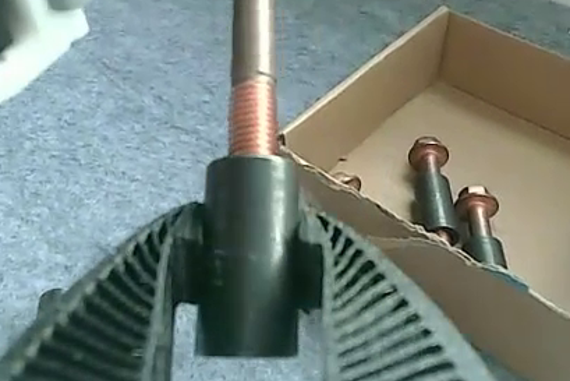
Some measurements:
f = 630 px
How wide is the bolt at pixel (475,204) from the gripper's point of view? 1.9cm
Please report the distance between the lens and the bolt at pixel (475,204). 30.5cm
